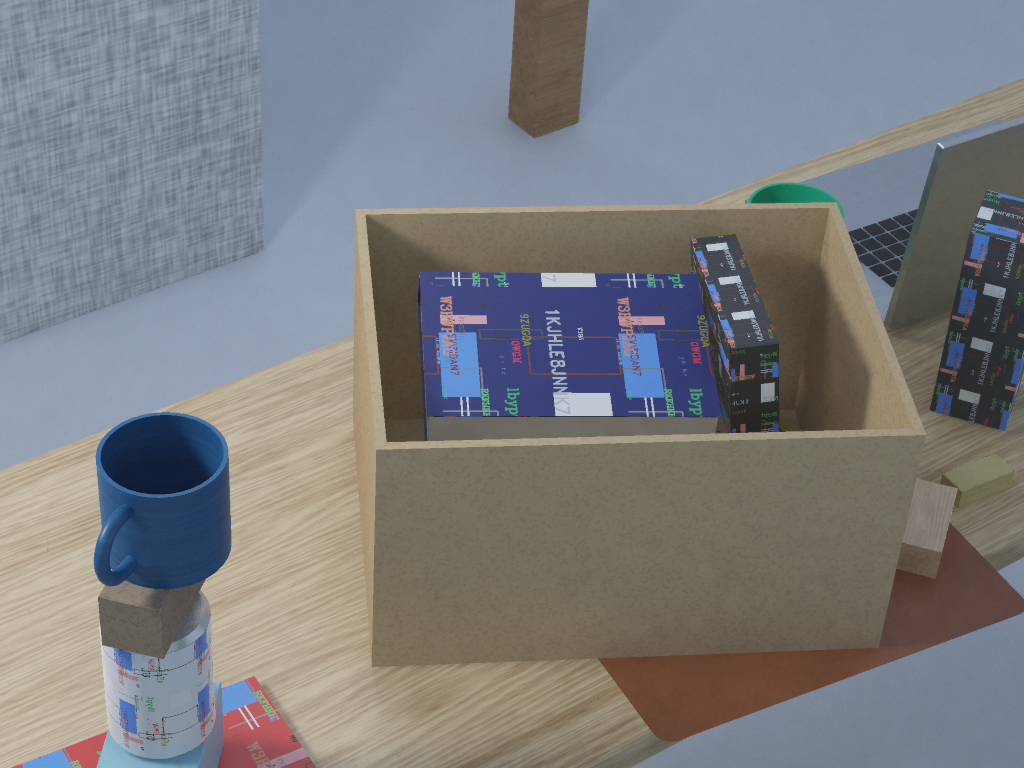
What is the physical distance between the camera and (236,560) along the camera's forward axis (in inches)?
69.85

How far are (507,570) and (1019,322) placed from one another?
0.54 meters

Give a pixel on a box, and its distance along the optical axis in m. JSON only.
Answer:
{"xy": [986, 320], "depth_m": 1.895}

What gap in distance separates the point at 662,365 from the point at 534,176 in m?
1.87

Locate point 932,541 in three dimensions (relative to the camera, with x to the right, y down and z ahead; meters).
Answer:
(0.343, 0.128, 1.792)

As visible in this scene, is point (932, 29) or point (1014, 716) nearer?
point (1014, 716)

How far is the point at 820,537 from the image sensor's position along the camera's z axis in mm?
1653

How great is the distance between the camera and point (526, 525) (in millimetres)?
1614

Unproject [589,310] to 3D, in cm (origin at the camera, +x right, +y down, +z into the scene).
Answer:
(6.1, -5.8, 172.3)

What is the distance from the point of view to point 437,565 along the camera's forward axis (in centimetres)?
163.0

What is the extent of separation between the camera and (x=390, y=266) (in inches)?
71.42

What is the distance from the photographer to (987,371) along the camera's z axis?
75.79 inches

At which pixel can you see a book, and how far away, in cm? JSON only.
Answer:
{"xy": [564, 356], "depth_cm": 168.7}

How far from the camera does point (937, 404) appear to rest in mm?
1966

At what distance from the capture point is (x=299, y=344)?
315.4 cm

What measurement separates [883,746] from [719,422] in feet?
2.70

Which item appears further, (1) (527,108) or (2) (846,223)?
(1) (527,108)

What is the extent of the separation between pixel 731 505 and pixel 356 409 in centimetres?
37.6

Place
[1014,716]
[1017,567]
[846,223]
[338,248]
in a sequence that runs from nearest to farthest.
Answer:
[846,223], [1014,716], [1017,567], [338,248]
